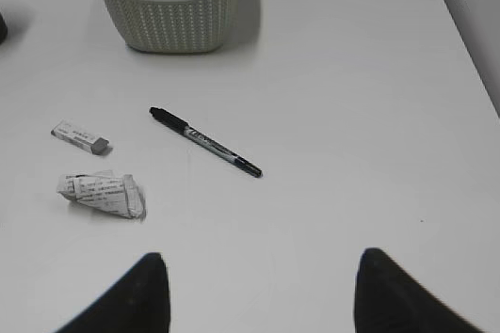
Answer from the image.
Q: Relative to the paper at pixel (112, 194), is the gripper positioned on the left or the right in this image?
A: right
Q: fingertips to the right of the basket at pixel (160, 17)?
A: yep
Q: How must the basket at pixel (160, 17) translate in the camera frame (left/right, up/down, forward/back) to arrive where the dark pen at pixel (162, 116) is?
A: right 0.5 cm, then down 10.6 cm, then back 1.7 cm
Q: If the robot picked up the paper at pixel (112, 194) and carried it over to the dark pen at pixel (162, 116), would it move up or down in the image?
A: up
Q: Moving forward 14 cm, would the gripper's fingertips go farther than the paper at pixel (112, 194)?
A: nope
